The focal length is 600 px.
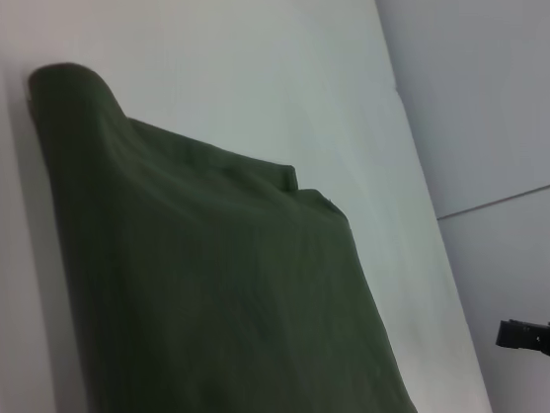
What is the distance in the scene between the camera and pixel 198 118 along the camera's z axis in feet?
1.215

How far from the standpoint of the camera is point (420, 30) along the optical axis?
3.009 ft

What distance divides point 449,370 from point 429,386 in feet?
0.315

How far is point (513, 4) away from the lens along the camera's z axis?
853 mm

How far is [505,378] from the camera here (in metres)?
0.836

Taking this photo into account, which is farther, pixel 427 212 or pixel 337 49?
pixel 427 212

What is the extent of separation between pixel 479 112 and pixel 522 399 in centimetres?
40.1

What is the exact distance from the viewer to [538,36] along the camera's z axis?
835mm

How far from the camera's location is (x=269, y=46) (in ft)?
1.665

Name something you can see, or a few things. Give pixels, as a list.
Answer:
- shirt [222,301]

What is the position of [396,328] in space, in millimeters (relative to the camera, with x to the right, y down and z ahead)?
(115, 116, 572)

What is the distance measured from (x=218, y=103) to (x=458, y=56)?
59.4cm

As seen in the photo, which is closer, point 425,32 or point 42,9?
point 42,9

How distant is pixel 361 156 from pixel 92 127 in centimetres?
42.6

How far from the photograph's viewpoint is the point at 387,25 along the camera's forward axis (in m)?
0.943

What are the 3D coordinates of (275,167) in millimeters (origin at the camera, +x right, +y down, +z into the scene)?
(0, -28, 438)

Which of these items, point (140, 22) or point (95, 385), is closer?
point (95, 385)

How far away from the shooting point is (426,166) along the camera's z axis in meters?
0.901
